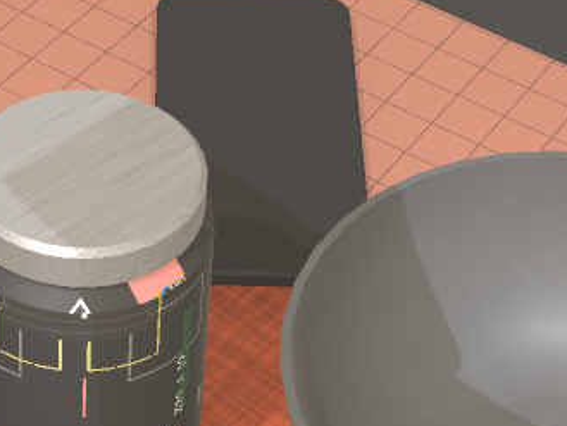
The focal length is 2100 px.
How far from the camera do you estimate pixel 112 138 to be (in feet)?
1.954

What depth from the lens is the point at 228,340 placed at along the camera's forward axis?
71.9cm

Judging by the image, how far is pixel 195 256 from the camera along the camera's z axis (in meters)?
0.590

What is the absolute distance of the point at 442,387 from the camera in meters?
0.701

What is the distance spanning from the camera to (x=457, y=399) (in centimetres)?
70.0

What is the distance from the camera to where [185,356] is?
0.610 m
